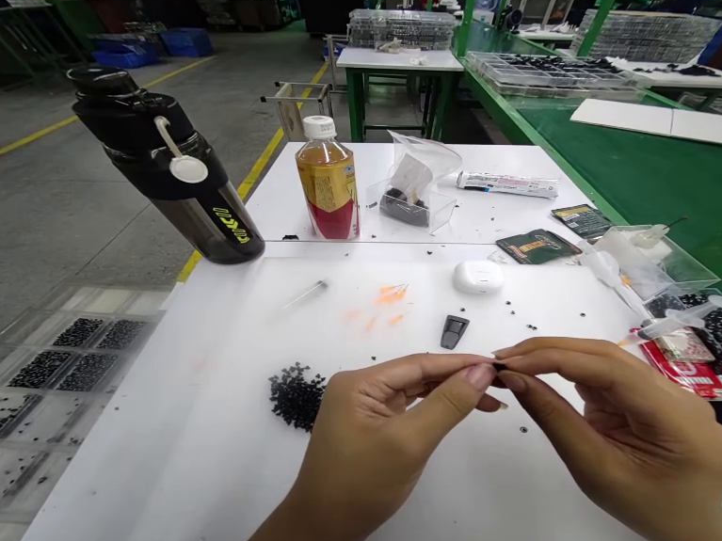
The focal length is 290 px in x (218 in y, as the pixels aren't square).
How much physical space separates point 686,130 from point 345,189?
113.9cm

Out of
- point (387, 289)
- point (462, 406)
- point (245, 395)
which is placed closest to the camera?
point (462, 406)

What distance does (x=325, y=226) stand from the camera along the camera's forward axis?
1.336 ft

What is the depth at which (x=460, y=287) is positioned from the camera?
0.319 m

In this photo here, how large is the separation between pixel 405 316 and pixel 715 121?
53.41 inches

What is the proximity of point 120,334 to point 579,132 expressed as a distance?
127.3 cm

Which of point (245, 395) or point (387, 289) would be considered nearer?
point (245, 395)

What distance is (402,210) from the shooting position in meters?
0.449

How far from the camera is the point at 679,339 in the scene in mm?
248

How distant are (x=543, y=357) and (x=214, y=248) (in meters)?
0.389

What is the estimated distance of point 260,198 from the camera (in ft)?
1.759

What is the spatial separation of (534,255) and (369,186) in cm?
29.6

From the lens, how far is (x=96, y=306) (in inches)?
27.92

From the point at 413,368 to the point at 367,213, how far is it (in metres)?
0.395

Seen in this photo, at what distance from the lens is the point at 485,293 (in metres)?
0.308

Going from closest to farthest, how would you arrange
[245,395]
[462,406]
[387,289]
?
[462,406] → [245,395] → [387,289]

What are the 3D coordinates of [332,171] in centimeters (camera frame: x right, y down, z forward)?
(-2.8, -14.5, 34.3)

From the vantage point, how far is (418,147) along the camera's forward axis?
373mm

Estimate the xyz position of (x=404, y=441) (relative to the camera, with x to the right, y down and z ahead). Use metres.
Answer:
(0.018, 0.094, 0.113)

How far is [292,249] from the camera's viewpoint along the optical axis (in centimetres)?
41.9

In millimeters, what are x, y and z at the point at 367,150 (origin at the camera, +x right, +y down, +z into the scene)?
(17, -280, 541)
